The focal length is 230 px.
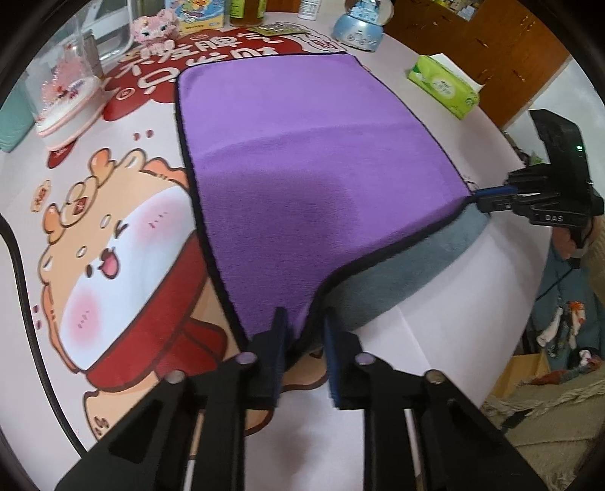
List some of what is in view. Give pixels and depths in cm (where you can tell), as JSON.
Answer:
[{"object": "purple towel", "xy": [310, 177], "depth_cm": 17.4}, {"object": "printed cartoon tablecloth", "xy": [114, 245], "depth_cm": 12.9}, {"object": "domed pink ornament", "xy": [64, 101]}]

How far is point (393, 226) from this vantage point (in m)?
0.176

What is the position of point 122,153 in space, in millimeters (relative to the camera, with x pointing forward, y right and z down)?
(152, -165, -95)

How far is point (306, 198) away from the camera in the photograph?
0.548 ft

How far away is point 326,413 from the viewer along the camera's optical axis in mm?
126

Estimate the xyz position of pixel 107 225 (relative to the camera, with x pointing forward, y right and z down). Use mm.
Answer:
(132, -148, -23)

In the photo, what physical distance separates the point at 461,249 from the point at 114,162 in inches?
12.85

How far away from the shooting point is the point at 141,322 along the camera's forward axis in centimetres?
12.0

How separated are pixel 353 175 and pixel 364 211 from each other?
1.39 inches

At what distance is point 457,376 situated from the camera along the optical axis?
0.494 ft

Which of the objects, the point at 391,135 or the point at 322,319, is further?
the point at 391,135

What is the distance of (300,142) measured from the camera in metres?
0.184

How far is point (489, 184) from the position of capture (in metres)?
0.254

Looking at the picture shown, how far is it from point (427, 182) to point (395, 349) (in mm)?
165

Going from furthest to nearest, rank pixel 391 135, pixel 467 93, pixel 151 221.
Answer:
pixel 467 93 > pixel 391 135 > pixel 151 221

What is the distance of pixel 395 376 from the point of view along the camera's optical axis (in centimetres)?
7.0

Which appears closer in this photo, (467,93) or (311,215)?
(311,215)

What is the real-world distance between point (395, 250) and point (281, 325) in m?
0.092
